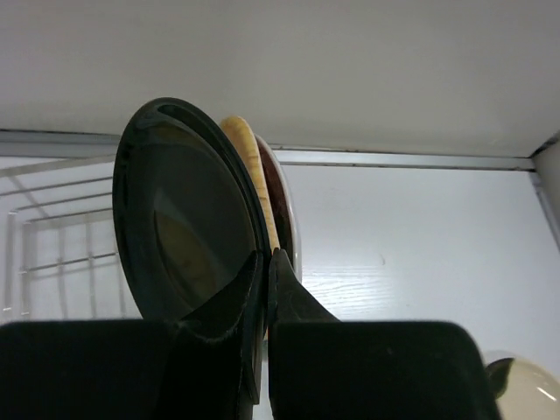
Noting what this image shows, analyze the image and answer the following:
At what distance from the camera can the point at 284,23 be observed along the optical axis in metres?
0.367

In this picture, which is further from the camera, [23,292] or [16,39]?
[23,292]

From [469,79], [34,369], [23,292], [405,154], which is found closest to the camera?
[34,369]

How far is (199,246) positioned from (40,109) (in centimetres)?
40.3

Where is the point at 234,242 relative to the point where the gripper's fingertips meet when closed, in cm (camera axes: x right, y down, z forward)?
(-1.8, -0.4, 2.2)

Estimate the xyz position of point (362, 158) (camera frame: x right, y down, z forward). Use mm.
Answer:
(132, -88, 566)

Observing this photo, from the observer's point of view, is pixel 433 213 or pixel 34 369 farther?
pixel 433 213

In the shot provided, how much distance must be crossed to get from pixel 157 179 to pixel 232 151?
0.240ft

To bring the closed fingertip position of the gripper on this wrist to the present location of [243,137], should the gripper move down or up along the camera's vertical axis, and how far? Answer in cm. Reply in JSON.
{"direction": "up", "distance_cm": 7.8}

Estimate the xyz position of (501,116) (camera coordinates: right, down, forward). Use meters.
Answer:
(0.343, -0.149, 0.533)

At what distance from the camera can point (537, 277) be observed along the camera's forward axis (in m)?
0.515

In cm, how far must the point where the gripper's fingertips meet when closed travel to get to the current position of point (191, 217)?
6.5

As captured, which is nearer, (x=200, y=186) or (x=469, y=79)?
(x=200, y=186)

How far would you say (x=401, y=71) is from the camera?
1.441 ft

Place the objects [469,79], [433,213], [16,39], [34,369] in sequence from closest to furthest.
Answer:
[34,369] < [16,39] < [469,79] < [433,213]

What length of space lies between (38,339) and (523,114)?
662 millimetres

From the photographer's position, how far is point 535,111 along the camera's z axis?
529 mm

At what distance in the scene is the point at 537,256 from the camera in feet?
1.741

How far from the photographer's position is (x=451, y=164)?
593 millimetres

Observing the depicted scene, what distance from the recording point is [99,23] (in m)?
0.350

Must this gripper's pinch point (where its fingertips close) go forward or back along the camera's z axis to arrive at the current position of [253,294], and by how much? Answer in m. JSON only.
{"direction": "back", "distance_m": 0.054}

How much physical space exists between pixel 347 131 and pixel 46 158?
1.447 feet

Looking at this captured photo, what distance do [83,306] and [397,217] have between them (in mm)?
441

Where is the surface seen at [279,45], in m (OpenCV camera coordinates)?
(-0.003, -0.190, 0.391)

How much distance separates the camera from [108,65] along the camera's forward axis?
396 millimetres

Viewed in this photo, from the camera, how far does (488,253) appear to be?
52.1cm

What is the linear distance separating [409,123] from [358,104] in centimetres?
10.3
